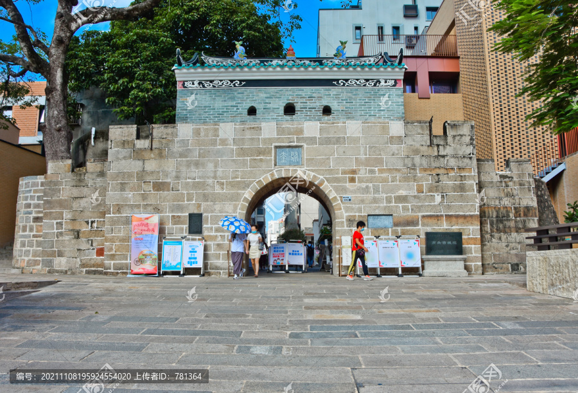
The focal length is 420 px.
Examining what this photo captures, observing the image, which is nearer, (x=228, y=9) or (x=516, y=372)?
(x=516, y=372)

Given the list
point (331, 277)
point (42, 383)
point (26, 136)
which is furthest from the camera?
point (26, 136)

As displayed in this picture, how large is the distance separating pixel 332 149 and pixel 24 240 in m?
9.20

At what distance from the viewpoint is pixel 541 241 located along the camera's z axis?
26.8 ft

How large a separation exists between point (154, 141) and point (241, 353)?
8508mm

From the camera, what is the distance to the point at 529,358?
4105mm

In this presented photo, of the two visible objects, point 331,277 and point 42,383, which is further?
point 331,277

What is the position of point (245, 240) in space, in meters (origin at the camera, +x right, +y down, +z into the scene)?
(-1.14, 1.13, 10.77)

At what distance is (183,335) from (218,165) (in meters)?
7.00

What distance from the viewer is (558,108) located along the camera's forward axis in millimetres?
8336

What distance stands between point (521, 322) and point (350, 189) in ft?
20.7

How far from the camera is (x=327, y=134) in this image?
11555mm

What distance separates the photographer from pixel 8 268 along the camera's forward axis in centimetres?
1211

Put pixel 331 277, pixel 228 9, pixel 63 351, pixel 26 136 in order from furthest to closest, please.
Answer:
pixel 26 136
pixel 228 9
pixel 331 277
pixel 63 351

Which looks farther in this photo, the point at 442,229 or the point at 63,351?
the point at 442,229

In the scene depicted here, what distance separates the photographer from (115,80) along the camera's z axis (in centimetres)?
1503

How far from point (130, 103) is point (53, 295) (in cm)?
919

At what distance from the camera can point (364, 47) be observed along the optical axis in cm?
2073

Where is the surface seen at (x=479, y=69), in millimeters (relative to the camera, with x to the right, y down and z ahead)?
(7182, -4772, 15680)

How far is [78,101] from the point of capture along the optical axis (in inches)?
650

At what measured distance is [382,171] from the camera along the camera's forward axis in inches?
448

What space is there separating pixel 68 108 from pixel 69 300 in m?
11.5

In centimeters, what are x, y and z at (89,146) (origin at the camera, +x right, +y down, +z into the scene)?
(-652, -162, 1359)
